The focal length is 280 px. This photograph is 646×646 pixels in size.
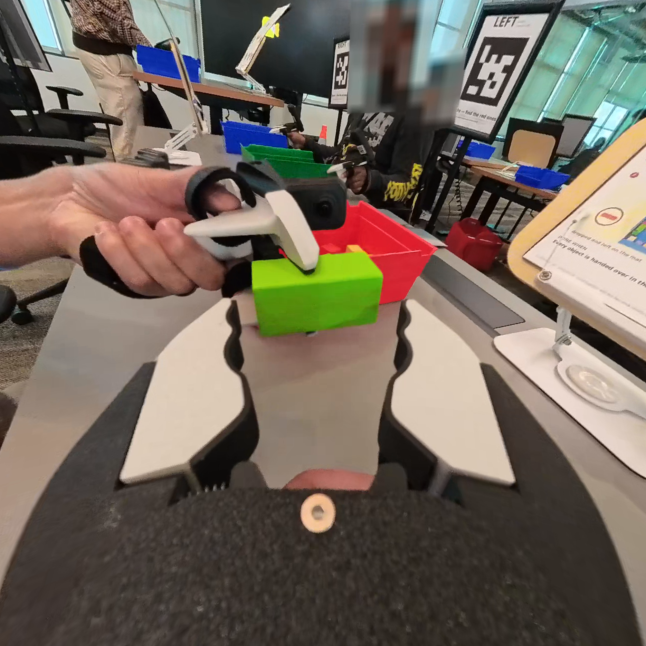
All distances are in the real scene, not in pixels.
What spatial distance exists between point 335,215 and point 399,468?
0.24 metres

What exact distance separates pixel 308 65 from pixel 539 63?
4675 millimetres

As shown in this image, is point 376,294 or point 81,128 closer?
point 376,294

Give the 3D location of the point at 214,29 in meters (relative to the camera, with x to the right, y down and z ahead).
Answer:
(-1.051, -2.867, 2.679)

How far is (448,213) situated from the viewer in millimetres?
3453

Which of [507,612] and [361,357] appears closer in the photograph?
[507,612]

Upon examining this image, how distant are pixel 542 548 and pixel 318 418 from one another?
248 mm

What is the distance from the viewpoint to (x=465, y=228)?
2406 mm

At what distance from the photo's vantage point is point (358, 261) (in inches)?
5.64

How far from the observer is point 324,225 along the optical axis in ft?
0.85

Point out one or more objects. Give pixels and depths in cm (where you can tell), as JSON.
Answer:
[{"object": "red bin", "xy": [392, 247]}, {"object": "printed sheet", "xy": [600, 240], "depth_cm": 31.5}, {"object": "bench", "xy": [97, 348], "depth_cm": 30.4}]

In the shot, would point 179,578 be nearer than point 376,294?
Yes

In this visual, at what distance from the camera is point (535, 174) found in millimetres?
1993

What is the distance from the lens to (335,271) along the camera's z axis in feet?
0.44

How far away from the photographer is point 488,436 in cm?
6.7

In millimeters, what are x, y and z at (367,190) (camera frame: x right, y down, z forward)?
(177, -526, 1094)

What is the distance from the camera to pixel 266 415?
0.28m

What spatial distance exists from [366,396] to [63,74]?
5316mm
